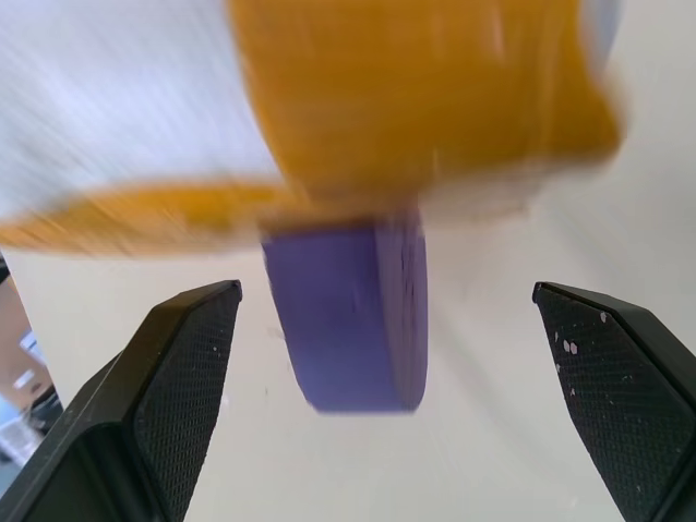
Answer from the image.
Relative to the camera, pixel (308, 338) sits at a depth of 3.4 in.
The distance separating pixel (560, 326) and pixel (346, 342) is roughly 1.9 in.
The range from the camera to the purple disc at (348, 315) is 3.3 in.
Measured from the camera, pixel (560, 326) is 3.7 in away.
